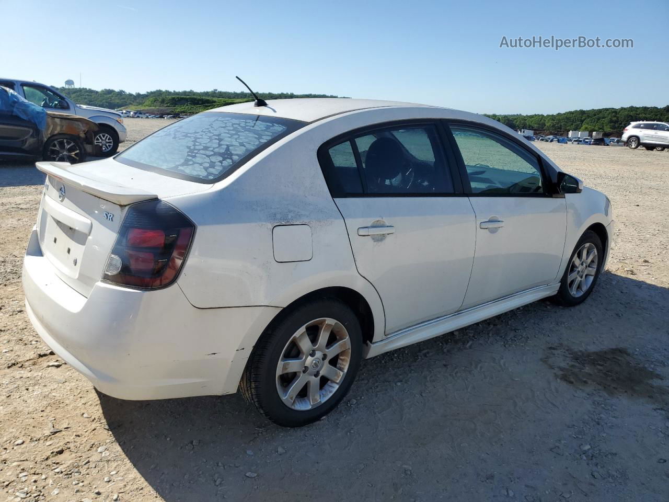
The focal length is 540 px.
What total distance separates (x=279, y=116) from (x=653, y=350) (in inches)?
129

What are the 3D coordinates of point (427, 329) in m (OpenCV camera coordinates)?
(0.59, 0.50, 3.41)

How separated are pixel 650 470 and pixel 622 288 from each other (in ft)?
9.79

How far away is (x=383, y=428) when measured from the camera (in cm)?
297

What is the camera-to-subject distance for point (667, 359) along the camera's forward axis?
12.8 feet

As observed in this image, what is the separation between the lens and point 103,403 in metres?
3.07

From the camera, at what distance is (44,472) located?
8.20ft

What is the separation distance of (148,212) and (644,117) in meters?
71.4

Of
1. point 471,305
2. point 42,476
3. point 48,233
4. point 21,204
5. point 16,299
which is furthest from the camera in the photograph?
point 21,204

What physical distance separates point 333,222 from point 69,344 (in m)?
1.36

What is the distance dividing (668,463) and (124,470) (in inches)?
107

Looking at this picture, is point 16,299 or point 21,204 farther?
point 21,204

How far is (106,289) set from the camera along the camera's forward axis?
2318 mm

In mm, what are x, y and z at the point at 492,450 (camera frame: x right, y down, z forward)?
(829, 1045, 2814)

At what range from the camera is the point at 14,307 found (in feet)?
13.8

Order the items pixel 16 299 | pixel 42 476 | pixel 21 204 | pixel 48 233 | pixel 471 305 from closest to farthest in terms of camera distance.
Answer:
pixel 42 476 < pixel 48 233 < pixel 471 305 < pixel 16 299 < pixel 21 204

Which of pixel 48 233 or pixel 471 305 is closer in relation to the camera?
pixel 48 233

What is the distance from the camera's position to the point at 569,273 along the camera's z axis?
464cm

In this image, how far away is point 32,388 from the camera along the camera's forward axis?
3.14 metres

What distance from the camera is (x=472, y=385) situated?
3.46 meters

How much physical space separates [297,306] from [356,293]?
16.5 inches

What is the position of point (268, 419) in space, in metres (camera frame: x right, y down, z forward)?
(-0.34, 0.87, 2.78)

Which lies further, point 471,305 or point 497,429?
point 471,305
